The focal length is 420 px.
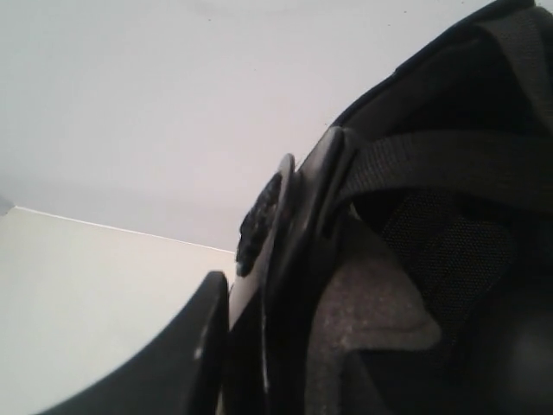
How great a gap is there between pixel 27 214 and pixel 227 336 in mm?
1335

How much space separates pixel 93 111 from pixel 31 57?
0.12 m

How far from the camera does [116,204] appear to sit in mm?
1029

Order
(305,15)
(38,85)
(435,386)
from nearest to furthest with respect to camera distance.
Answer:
1. (435,386)
2. (305,15)
3. (38,85)

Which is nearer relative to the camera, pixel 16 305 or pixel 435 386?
pixel 435 386

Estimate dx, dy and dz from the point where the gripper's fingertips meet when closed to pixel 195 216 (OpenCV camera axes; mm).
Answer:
(-176, 28, 824)

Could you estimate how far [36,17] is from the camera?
631 millimetres

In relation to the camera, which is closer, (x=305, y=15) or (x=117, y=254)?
(x=305, y=15)

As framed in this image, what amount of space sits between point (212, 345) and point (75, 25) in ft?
2.14

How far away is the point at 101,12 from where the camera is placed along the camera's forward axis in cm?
58.2

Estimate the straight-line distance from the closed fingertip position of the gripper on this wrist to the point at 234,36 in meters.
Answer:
0.48

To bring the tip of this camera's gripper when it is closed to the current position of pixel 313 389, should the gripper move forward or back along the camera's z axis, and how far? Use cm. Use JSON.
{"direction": "back", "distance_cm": 4.1}

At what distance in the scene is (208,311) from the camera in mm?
92

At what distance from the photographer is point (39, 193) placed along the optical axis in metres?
1.12

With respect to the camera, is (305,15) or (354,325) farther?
(305,15)

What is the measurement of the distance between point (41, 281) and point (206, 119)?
28.44 inches

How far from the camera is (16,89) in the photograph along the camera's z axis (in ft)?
2.60

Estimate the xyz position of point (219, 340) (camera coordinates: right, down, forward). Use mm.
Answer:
(-12, 34, 95)

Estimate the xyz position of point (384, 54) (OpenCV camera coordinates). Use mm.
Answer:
(125, -154, 489)

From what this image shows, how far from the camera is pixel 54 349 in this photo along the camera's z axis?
3.199 ft

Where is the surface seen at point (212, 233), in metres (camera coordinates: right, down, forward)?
(-0.145, 0.100, 0.978)

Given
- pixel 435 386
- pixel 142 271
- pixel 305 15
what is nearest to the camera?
pixel 435 386

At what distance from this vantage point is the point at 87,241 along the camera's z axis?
1.12 meters

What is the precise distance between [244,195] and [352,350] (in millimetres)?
740

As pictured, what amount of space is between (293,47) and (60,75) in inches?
16.91

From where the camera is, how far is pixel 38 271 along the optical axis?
111.0 cm

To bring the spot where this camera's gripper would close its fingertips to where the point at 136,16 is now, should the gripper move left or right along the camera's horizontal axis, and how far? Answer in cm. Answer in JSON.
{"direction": "left", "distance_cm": 18.3}
